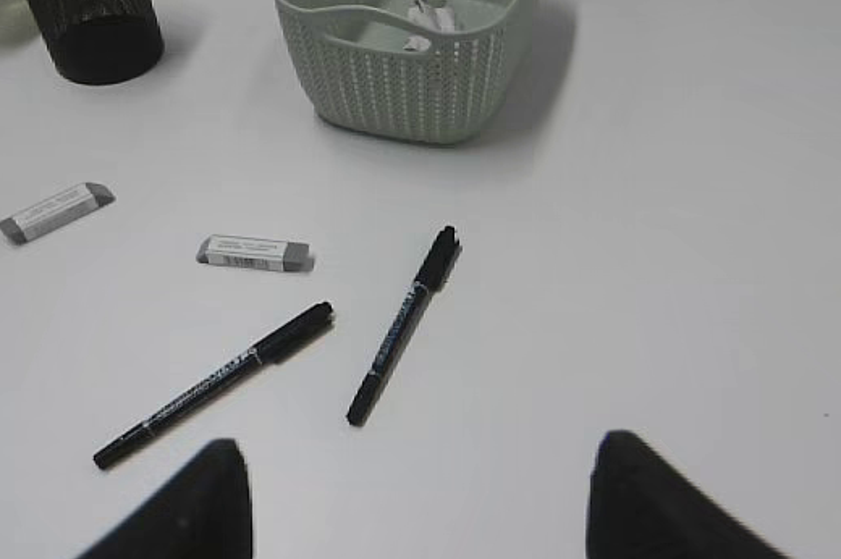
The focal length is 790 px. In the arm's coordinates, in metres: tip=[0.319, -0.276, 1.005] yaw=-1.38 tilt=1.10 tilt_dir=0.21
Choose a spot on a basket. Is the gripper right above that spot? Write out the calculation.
Basket: at (405, 55)
Spot straight below the gripper: below the picture
Gap right in the picture ≈ -0.010 m
Gap up in the picture ≈ 0.350 m
Picture right, in the arm's axes = (cos(yaw), sin(yaw)) = (cos(-1.38), sin(-1.38)) = (0.190, -0.982)
Picture up, in the arm's axes = (-sin(yaw), cos(yaw)) = (0.982, 0.190)
Move = gap right × picture right + gap up × picture up = -0.010 × (0.190, -0.982) + 0.350 × (0.982, 0.190) = (0.342, 0.076) m
Goal = tip + move = (0.319, -0.276) + (0.342, 0.076) = (0.661, -0.200) m
Distance to move = √(0.342² + 0.076²) = 0.350 m
Lined up (within 0.02 m)? 0.350 ≥ 0.02, so no
